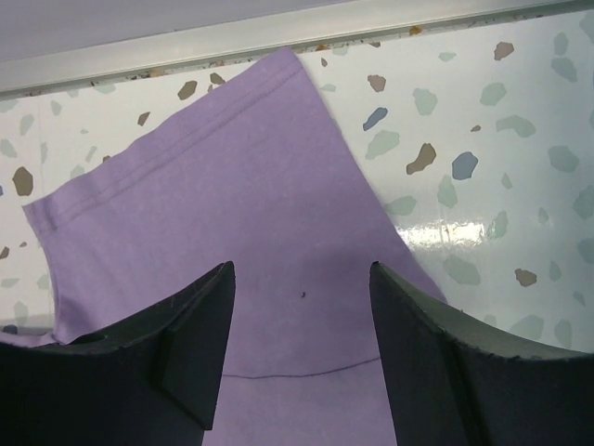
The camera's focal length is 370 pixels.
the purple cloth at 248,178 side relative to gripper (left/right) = Left.
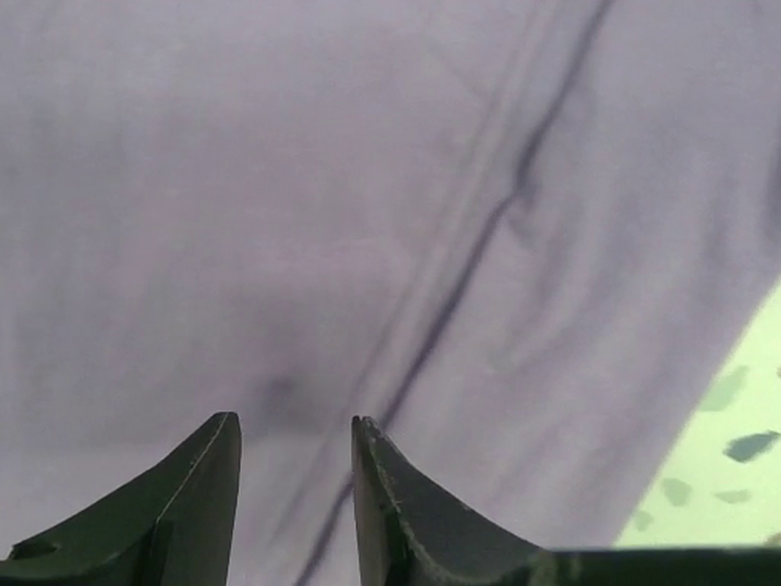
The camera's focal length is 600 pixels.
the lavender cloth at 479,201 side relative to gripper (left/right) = Right.
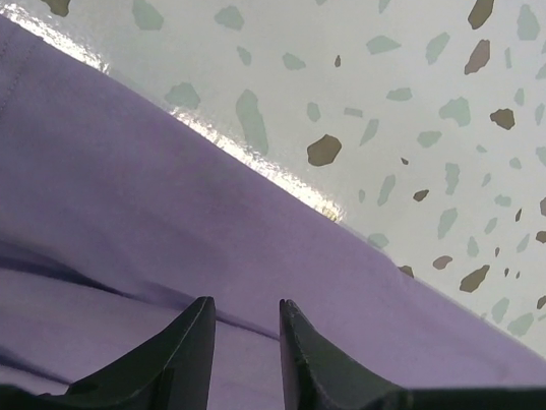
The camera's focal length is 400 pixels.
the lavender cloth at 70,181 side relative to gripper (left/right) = Left.
